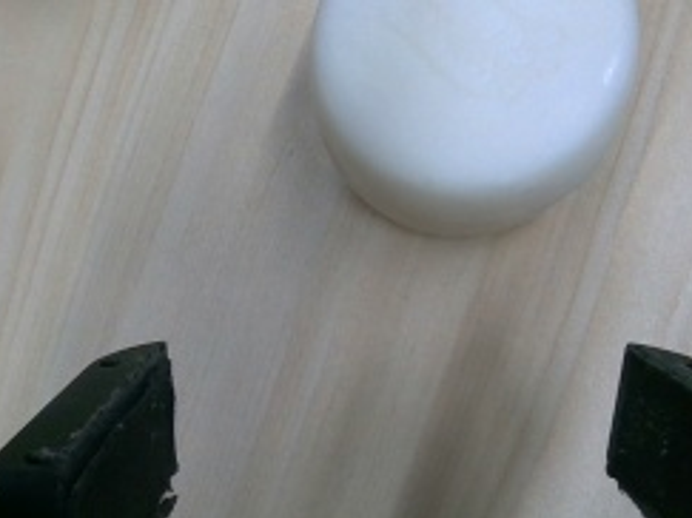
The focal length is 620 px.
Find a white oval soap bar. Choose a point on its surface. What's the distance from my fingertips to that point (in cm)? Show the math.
Where the fingertips would meet: pixel (391, 382), depth ≈ 11.4 cm
White oval soap bar: pixel (474, 89), depth ≈ 11.6 cm
Ahead = object depth − fingertip depth = 11.6 − 11.4 = 0.2 cm
Right of the fingertips ≈ 1.6 cm
Down from the fingertips ≈ -5.5 cm
Total distance = √(ahead² + right² + down²) = √(0.2² + 1.6² + (-5.5)²) = 5.7 cm
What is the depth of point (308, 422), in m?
0.153
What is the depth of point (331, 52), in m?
0.121
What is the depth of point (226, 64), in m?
0.161
